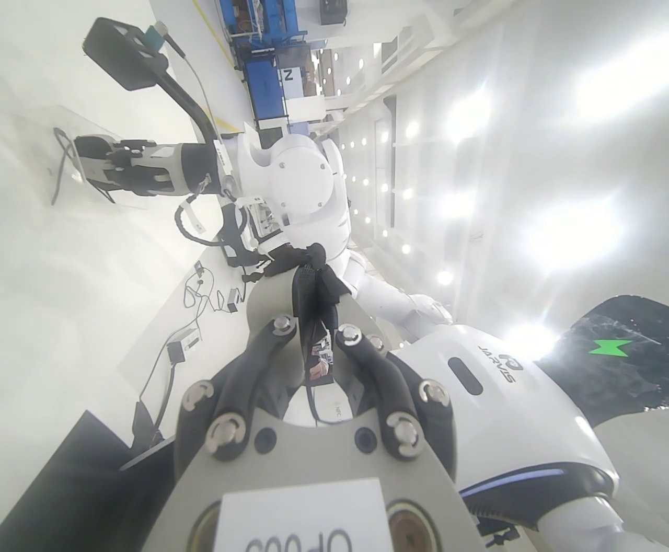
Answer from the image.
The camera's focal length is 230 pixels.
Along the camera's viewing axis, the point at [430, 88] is 4.49 metres out.
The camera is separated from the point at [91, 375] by 0.25 metres.
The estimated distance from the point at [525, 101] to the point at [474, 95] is 0.84 metres.
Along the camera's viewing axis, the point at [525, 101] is 3.24 metres out.
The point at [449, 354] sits 0.43 metres from the camera.
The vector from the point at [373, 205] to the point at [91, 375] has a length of 6.94 metres.
